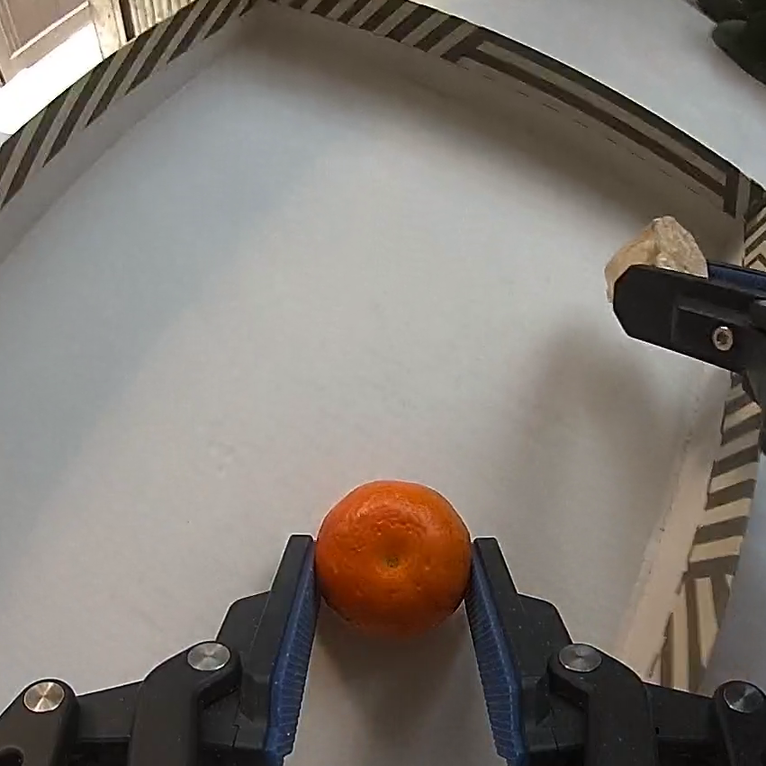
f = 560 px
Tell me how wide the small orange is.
The real-world width of the small orange is close to 1.2 inches.
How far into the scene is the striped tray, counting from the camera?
The camera is separated from the striped tray by 6.5 inches.
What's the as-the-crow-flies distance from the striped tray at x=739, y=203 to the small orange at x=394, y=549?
As the crow flies, the striped tray at x=739, y=203 to the small orange at x=394, y=549 is 7.0 inches.
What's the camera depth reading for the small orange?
The scene depth at the small orange is 4.2 inches.
